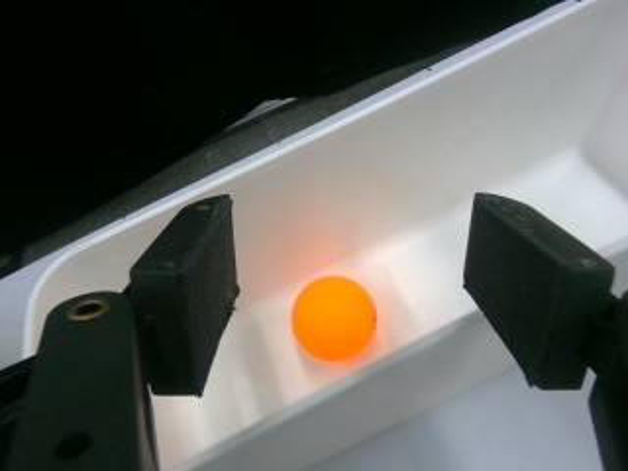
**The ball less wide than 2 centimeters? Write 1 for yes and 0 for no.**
0

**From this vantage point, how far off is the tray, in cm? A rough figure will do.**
21 centimeters

